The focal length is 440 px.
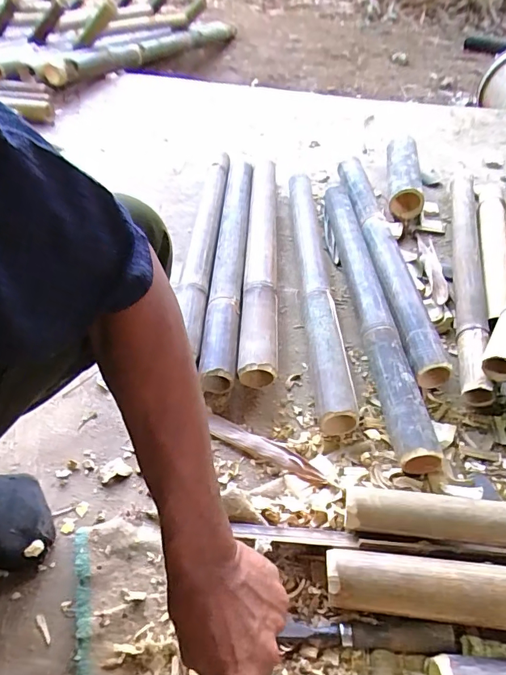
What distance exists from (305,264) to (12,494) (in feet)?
1.812

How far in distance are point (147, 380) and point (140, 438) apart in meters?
0.053

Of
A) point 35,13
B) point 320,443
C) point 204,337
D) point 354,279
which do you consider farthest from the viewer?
point 35,13

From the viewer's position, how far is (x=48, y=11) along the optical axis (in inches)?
62.99

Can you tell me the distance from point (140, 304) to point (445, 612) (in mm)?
403

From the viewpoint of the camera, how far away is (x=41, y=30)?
64.57 inches

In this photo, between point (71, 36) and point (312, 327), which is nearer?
point (312, 327)

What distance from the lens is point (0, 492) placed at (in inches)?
20.74

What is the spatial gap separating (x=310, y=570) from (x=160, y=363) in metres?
0.315

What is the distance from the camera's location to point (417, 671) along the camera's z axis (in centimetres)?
42.8

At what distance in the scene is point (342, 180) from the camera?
101.3 cm

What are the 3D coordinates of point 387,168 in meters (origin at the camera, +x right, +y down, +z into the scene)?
(0.320, -0.402, 1.053)

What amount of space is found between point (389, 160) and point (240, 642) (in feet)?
3.274

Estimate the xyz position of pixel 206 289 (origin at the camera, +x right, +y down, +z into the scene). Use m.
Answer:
(-0.078, -0.081, 0.745)

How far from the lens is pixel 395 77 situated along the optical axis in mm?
1821

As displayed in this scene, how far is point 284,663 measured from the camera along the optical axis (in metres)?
0.439

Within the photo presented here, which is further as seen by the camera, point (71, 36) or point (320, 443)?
point (71, 36)

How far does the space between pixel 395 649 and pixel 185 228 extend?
791 millimetres

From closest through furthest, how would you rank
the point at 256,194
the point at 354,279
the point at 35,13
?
the point at 354,279
the point at 256,194
the point at 35,13

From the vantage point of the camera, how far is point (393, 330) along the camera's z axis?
0.664 m

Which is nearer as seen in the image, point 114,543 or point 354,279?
point 114,543

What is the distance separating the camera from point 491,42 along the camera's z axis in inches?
81.97

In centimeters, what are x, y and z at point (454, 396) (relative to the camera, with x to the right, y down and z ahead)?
(29.7, 8.8, 65.2)
